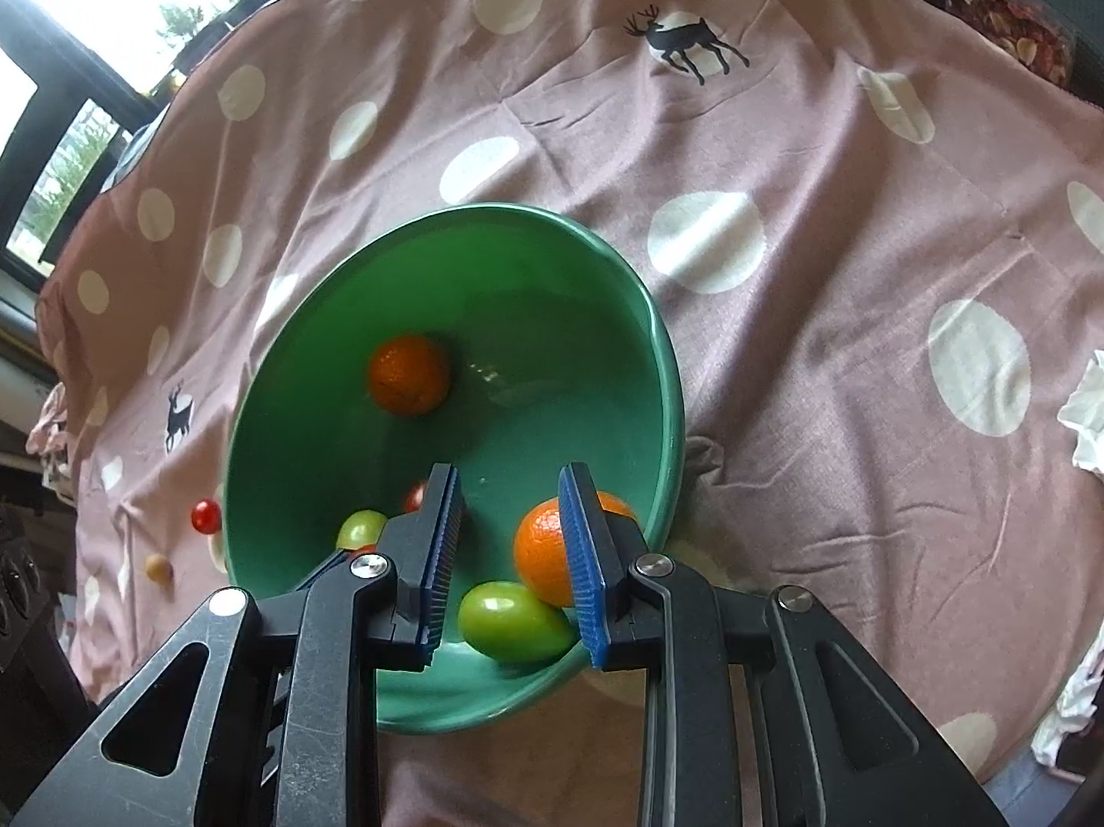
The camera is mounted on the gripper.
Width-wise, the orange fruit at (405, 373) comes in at 4.3 cm.
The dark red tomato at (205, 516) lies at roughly 29.7 cm from the camera.
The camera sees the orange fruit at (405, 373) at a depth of 23.0 cm.
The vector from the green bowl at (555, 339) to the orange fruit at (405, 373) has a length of 7.5 cm.
